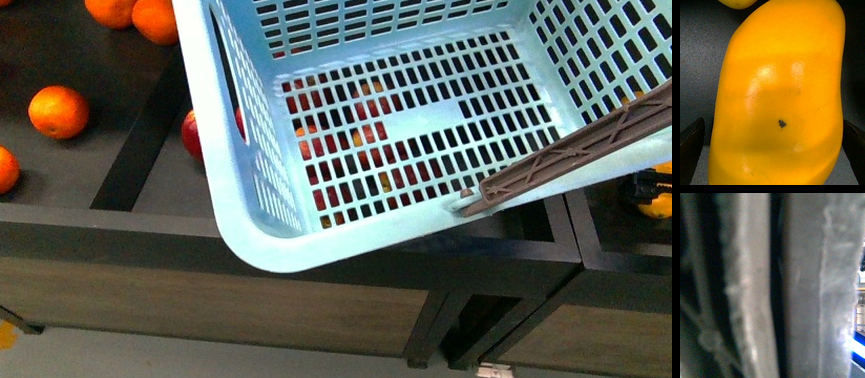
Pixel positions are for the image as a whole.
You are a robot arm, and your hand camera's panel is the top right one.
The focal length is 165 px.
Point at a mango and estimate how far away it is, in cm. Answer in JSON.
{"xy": [779, 82], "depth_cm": 6.5}
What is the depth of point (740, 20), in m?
0.106
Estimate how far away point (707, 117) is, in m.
0.106
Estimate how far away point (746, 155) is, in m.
0.065
